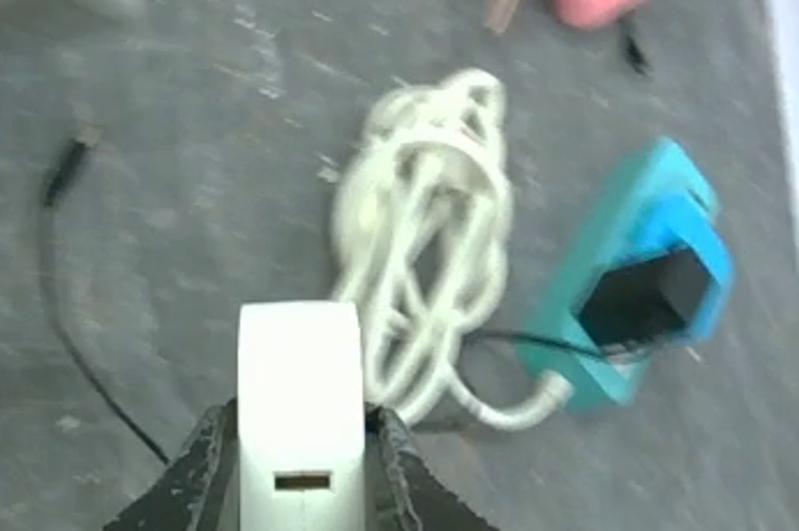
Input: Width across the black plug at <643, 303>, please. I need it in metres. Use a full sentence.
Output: Width-wise, the black plug at <643, 303> comes in at 0.036 m.
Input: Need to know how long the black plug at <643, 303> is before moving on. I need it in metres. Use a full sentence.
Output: The object referred to as the black plug at <643, 303> is roughly 0.058 m long.
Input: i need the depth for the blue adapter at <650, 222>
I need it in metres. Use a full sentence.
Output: As far as I can tell, the blue adapter at <650, 222> is 0.478 m from the camera.
